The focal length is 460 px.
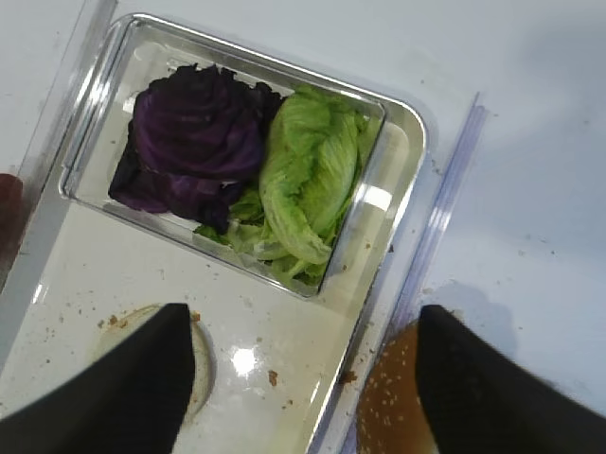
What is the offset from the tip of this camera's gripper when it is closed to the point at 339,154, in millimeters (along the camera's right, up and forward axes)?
(23, 71, 185)

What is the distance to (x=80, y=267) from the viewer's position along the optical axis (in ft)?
1.204

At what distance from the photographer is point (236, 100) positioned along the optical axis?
314mm

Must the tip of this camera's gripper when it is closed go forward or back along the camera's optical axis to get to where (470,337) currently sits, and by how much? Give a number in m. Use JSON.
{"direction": "back", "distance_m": 0.020}

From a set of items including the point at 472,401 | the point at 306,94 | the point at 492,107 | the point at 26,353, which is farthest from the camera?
the point at 26,353

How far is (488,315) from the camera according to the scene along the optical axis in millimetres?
320

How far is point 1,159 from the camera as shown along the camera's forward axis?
387 mm

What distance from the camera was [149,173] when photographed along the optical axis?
1.104 ft

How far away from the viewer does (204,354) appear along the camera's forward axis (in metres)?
0.341

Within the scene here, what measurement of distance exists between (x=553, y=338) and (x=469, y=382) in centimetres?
26.9

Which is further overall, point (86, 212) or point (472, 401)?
point (86, 212)

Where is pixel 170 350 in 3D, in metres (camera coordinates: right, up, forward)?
(-0.029, -0.030, 0.102)

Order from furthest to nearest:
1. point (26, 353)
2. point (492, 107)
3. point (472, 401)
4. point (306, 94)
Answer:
point (26, 353) > point (492, 107) > point (306, 94) > point (472, 401)

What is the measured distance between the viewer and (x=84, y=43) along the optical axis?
0.383 m

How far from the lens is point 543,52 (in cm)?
32.9

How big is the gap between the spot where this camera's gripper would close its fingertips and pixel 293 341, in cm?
22.5

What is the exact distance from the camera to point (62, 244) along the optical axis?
37.1 cm

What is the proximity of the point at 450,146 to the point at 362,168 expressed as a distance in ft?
0.236

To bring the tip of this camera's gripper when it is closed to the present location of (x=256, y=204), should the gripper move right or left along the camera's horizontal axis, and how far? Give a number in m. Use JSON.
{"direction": "left", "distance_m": 0.034}

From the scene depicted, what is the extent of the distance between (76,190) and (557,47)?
0.377 m

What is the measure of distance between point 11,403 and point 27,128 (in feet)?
0.727

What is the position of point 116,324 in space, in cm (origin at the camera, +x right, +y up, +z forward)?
(-14.2, -8.4, 35.0)

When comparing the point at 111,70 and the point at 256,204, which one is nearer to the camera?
the point at 256,204

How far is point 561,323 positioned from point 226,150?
0.251m

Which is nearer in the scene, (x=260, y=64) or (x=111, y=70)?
(x=260, y=64)

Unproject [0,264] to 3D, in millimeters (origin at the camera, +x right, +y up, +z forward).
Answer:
(-245, -42, 375)

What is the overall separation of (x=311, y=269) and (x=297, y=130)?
9.2 cm
